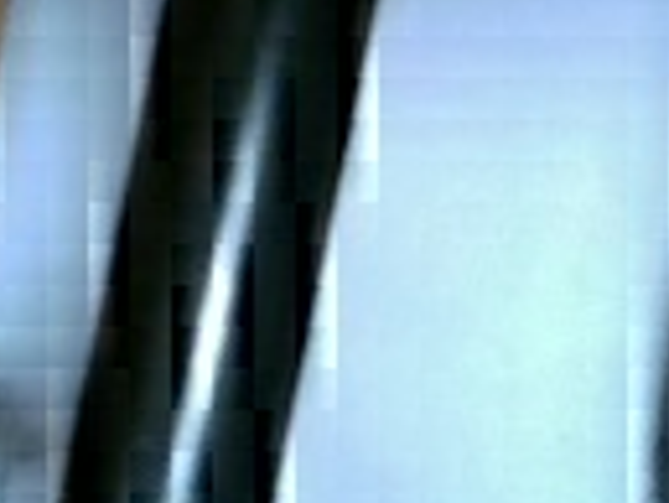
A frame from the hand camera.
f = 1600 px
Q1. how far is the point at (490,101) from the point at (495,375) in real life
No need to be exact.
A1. 4 centimeters.

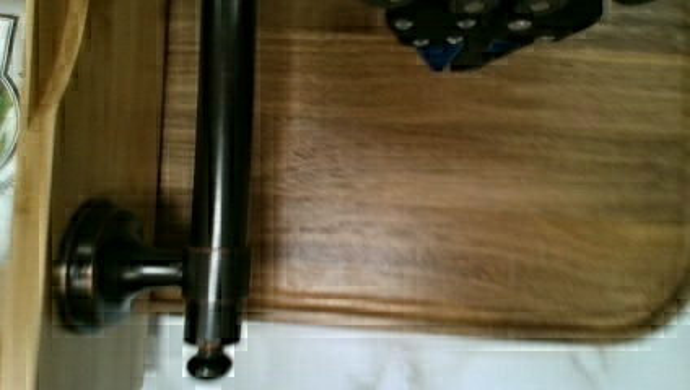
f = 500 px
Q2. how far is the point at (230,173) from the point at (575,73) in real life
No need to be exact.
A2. 18 centimeters.

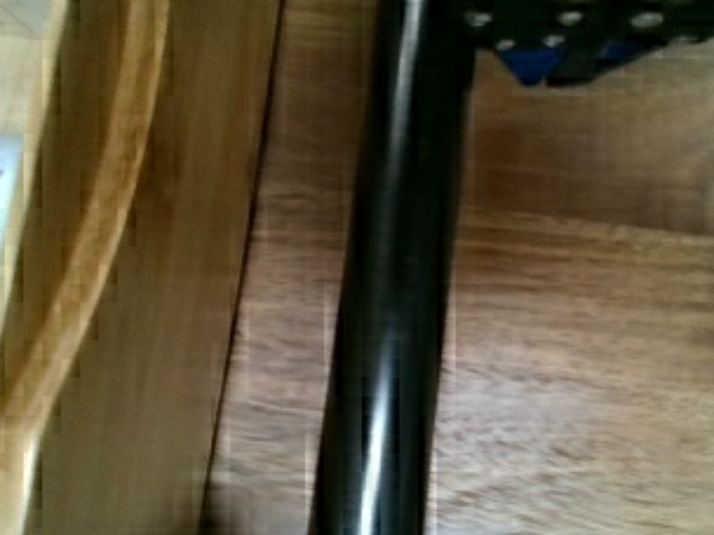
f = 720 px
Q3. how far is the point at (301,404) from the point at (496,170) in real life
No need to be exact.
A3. 9 centimeters.

